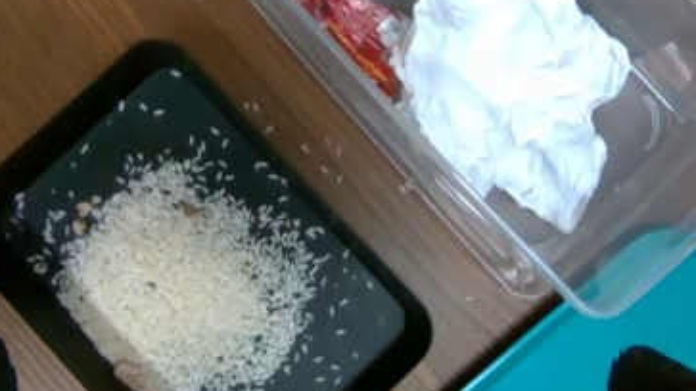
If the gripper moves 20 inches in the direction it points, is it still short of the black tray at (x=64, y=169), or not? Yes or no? No
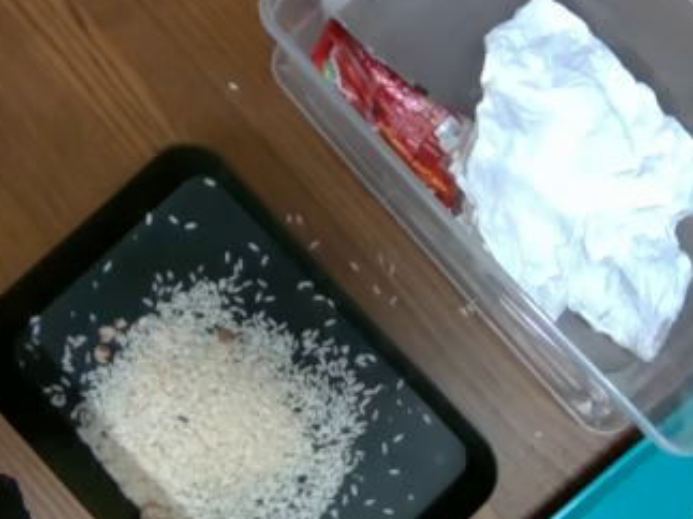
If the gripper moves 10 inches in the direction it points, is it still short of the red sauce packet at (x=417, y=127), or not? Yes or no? Yes
